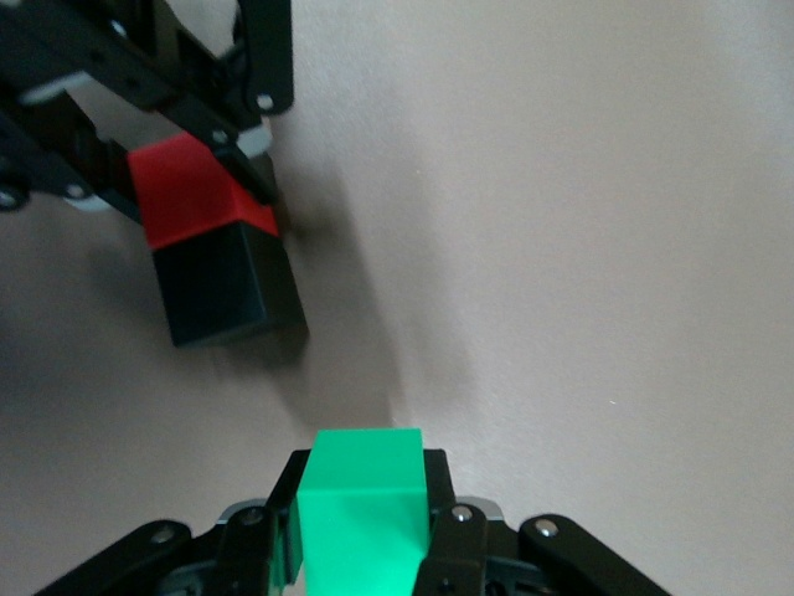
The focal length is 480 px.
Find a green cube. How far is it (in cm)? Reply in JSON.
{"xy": [362, 493], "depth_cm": 12.2}
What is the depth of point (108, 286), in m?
0.200
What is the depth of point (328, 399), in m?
0.203
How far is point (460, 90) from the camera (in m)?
0.207
